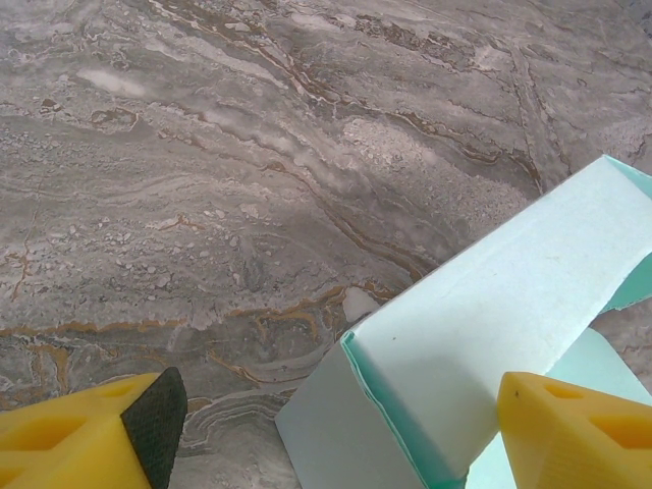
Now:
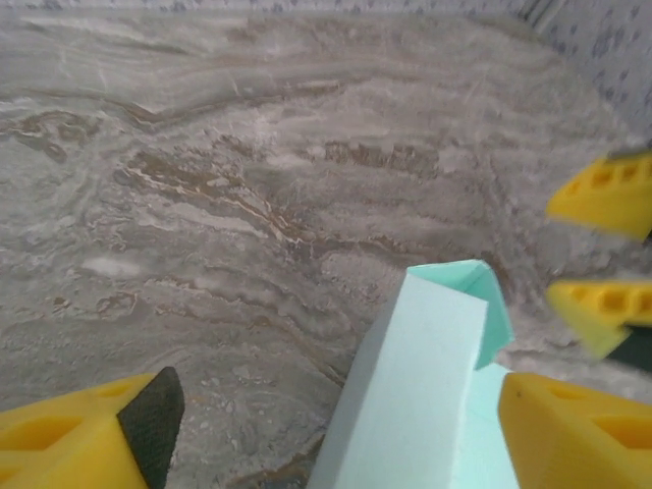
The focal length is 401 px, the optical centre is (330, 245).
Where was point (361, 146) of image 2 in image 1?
[394, 25]
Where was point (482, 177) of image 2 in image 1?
[519, 82]
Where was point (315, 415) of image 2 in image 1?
[327, 266]
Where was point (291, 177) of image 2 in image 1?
[318, 39]
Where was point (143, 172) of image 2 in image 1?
[154, 0]
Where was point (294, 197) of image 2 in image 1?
[320, 57]
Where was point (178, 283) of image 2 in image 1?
[186, 113]
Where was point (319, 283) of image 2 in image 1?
[340, 143]
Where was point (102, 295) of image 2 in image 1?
[98, 108]
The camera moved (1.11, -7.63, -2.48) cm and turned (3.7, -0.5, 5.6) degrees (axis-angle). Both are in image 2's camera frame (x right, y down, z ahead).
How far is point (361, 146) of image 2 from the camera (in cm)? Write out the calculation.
Match in image 1: (394, 25)
Lens distortion: small
Without the rotation = (394, 25) rotated by (-3.7, 0.5, -5.6) degrees = (376, 52)
Disparity in y = 52 - 146 = -94 px
Pixels from centre = 52 - 245 = -193 px
Depth = (focal length × move down - pixels from centre × move ahead) / disparity = (401 × (-7.63) - (-193) × (-2.48)) / (-94) = (-3059.63 - 478.64) / (-94) = -3538.27 / (-94) = 37.6 cm
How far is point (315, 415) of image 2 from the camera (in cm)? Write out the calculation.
Match in image 1: (327, 266)
Lens distortion: small
Without the rotation = (327, 266) rotated by (-3.7, 0.5, -5.6) degrees = (334, 292)
Disparity in y = 292 - 415 = -123 px
Pixels from centre = 292 - 245 = 47 px
Depth = (focal length × move down - pixels from centre × move ahead) / disparity = (401 × (-7.63) - 47 × (-2.48)) / (-123) = (-3059.63 - (-116.56)) / (-123) = -2943.07 / (-123) = 23.9 cm
